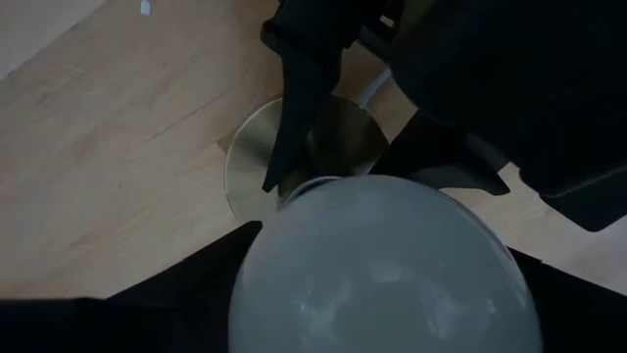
Does the spot at (149,183) or the spot at (472,244) sit farther from the camera?
a: the spot at (472,244) b: the spot at (149,183)
Answer: b
How far into the scene is the spot at (146,187), counting from the camera?
a: 8 centimetres b: 33 centimetres c: 17 centimetres d: 65 centimetres
Answer: c
Depth reading at the spot at (521,286)?
a: 4 centimetres b: 2 centimetres c: 7 centimetres
Answer: c
